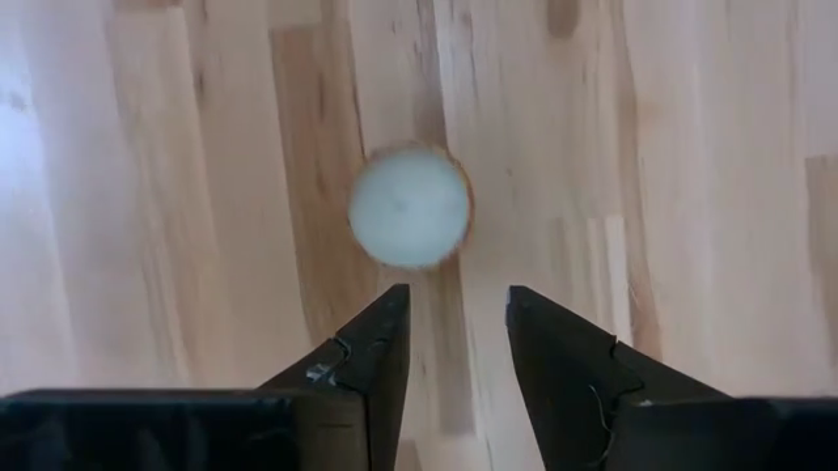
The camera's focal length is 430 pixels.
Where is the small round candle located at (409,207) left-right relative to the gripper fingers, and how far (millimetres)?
left 16 mm
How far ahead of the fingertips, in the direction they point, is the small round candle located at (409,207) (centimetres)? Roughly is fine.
9 cm
